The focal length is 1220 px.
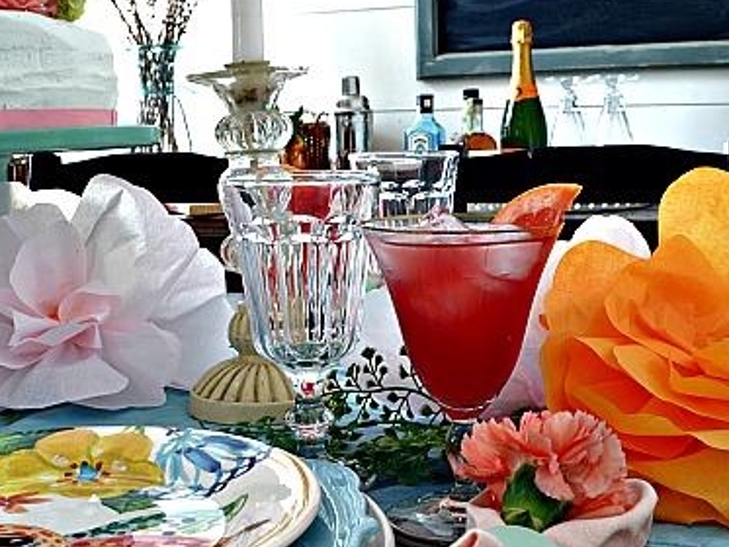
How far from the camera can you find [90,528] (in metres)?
0.60

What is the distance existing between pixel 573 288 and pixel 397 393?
21cm

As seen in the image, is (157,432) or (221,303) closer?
(157,432)

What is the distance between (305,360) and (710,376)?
0.24 m

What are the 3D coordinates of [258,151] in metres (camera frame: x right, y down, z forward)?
(-0.08, -0.09, 0.94)

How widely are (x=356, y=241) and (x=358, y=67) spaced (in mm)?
2896

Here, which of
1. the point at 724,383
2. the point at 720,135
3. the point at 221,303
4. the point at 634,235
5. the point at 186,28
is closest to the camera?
the point at 724,383

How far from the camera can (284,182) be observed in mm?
677

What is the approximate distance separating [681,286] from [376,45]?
2.96 m

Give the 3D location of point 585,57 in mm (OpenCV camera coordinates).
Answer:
(581, -567, 3223)

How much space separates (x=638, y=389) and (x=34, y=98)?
0.61m

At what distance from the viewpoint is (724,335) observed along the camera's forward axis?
642mm

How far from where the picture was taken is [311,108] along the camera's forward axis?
144 inches

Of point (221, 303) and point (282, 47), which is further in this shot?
point (282, 47)

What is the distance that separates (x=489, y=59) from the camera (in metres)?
3.35

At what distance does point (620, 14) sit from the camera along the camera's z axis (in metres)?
3.21

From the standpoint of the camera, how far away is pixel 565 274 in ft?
2.22

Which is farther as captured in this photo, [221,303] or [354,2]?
[354,2]

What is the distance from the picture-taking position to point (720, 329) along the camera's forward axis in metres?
0.64

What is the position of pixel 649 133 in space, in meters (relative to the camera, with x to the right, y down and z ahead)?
(0.75, -0.37, 3.23)

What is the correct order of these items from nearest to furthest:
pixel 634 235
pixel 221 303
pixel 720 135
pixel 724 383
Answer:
pixel 724 383 < pixel 634 235 < pixel 221 303 < pixel 720 135

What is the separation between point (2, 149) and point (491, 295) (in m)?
0.51

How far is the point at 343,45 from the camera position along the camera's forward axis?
3.58 meters
